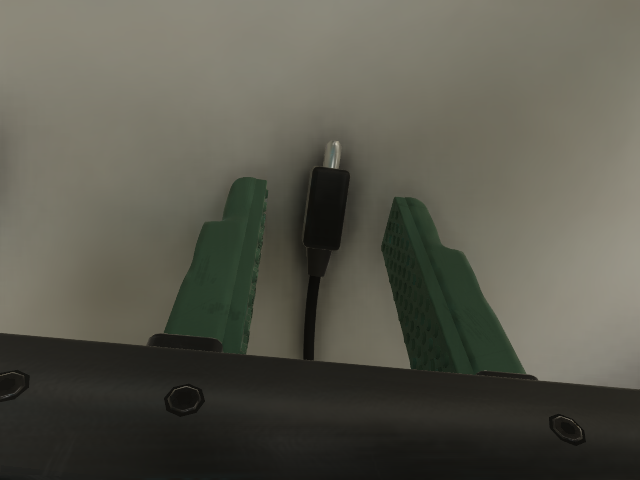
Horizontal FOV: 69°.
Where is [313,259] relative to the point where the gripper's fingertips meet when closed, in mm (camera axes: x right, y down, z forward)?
(-4, 15, 11)

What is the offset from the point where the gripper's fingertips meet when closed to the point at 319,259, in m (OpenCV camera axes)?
(-0.002, 0.015, 0.010)

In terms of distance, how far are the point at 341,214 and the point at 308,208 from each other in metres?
0.011

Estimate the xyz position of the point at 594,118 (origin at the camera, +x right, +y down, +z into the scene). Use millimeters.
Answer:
(102, -45, 174)

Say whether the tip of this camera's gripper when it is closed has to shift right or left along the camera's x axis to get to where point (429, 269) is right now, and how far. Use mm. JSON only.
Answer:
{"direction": "right", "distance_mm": 25}

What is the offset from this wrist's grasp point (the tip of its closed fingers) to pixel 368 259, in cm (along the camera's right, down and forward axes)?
(1.6, 1.6, 2.3)

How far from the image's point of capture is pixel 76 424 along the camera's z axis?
0.053 metres

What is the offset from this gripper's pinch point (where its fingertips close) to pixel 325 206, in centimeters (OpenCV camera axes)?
(0.0, -0.3, 0.5)

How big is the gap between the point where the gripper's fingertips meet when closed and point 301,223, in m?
0.021

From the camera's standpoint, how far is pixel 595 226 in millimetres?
181

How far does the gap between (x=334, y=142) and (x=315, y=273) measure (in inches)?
1.80

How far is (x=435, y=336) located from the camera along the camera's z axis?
3.92 inches

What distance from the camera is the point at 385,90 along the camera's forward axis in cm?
16.6

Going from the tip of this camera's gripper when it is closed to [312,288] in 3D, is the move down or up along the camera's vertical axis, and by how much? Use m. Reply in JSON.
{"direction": "down", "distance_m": 0.026}

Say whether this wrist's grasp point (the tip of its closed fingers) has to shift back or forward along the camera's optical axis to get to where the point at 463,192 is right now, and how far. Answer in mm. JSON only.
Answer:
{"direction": "forward", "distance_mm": 22}

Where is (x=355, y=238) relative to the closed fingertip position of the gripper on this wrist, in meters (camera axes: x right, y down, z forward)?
(0.011, 0.008, 0.021)

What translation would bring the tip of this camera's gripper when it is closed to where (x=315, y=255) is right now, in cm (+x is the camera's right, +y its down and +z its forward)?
(-0.4, 1.4, 1.0)

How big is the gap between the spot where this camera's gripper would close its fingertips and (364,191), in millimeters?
25

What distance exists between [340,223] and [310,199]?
0.013 metres

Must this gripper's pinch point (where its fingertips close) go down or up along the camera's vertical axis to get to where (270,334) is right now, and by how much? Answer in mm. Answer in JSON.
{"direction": "down", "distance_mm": 44}
